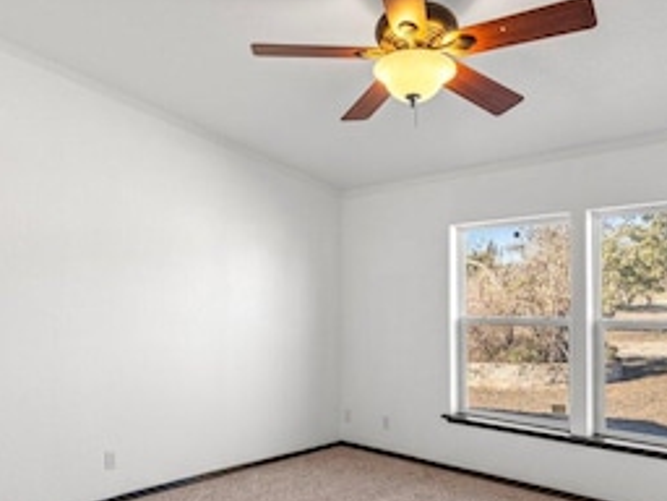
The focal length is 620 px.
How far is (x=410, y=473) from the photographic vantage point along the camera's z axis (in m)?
4.66

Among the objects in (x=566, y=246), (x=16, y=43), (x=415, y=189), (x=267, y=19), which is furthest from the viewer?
(x=415, y=189)

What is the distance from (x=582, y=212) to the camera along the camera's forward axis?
167 inches

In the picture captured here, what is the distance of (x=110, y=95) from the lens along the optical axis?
414 centimetres

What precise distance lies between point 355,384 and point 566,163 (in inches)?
101

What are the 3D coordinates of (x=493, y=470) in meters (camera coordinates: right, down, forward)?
(1.18, 1.66, 4.51)

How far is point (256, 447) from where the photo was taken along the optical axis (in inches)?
191

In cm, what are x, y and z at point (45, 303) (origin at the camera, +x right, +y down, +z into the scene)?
(-179, 35, 373)

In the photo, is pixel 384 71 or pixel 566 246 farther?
pixel 566 246

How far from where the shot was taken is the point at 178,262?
4.46 meters

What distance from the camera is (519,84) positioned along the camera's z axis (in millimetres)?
3495

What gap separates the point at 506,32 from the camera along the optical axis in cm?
224

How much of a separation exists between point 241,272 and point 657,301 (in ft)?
9.63

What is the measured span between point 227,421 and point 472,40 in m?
3.42

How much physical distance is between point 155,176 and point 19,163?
0.92 metres

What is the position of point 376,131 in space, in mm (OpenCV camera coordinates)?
(285, -795, 4383)

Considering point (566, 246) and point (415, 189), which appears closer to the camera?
point (566, 246)

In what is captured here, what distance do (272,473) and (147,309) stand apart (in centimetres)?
159

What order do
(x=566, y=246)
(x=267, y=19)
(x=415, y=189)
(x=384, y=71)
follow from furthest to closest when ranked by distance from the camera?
(x=415, y=189) > (x=566, y=246) > (x=267, y=19) > (x=384, y=71)

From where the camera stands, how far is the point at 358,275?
557cm

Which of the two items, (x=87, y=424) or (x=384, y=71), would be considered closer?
(x=384, y=71)

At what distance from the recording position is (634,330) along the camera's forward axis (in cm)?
401

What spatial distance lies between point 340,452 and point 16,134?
11.5 feet
